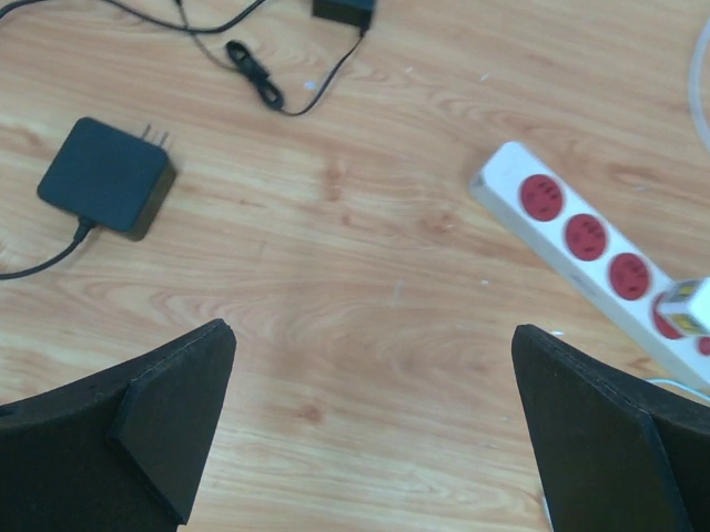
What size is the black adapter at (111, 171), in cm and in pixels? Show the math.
Actual span ≈ 6.2 cm
Edges: (87, 220), (130, 134)
Span in the image = sqrt((130 - 87)^2 + (220 - 134)^2) = 96 px
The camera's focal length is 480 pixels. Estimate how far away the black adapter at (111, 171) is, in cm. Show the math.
Distance = focal length * actual span / span in the image = 480 * 6.2 / 96 = 31.0 cm
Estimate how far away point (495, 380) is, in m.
0.359
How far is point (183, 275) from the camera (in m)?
0.332
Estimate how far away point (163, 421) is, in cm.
10.0
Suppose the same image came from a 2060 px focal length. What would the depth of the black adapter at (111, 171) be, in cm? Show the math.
Distance = focal length * actual span / span in the image = 2060 * 6.2 / 96 = 133.0 cm
